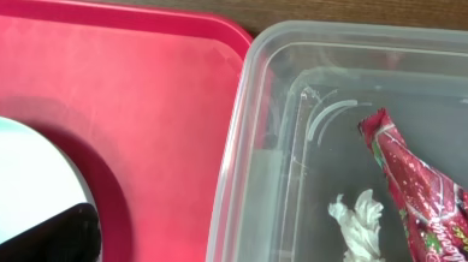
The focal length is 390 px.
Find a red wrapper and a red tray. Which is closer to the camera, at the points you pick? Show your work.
Red wrapper: pixel (438, 208), depth ≈ 21.3 cm
Red tray: pixel (114, 75), depth ≈ 27.2 cm
Compare the depths: 21.3 < 27.2
Closer: red wrapper
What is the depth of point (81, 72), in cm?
27.5
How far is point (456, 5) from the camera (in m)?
0.251
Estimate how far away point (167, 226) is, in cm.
25.1
